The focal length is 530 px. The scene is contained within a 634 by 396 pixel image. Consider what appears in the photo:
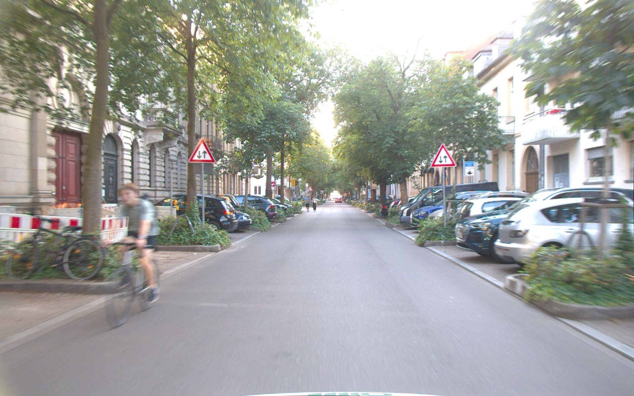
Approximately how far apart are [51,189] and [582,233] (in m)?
16.9

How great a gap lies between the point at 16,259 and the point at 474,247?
379 inches

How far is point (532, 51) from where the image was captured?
8606mm

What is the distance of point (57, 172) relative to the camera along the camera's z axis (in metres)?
19.8

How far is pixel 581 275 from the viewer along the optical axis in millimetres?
7331

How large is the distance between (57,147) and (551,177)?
20909 millimetres

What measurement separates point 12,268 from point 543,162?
72.6 feet

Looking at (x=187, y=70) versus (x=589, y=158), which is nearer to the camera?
(x=187, y=70)

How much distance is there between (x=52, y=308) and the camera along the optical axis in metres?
7.73

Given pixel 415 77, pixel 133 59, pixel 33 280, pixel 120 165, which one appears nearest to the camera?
pixel 33 280

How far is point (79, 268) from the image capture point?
9.27 metres

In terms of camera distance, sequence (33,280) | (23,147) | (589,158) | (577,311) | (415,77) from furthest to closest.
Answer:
(415,77) > (589,158) > (23,147) > (33,280) > (577,311)

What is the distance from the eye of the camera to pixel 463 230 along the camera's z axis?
43.8 feet

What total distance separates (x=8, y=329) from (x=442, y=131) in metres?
14.9

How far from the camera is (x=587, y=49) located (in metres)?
7.58

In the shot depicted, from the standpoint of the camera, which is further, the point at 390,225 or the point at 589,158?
the point at 390,225

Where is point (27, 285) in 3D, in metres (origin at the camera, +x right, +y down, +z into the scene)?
(-4.80, 1.41, 8.69)

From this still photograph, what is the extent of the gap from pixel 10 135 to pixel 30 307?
10463 millimetres

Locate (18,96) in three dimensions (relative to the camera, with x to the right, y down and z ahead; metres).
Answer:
(-7.93, -2.45, 13.91)

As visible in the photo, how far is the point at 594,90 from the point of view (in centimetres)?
737

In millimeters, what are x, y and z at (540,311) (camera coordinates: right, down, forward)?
(3103, 1580, 7574)

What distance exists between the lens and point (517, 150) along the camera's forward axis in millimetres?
28536

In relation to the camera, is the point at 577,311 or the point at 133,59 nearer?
the point at 577,311
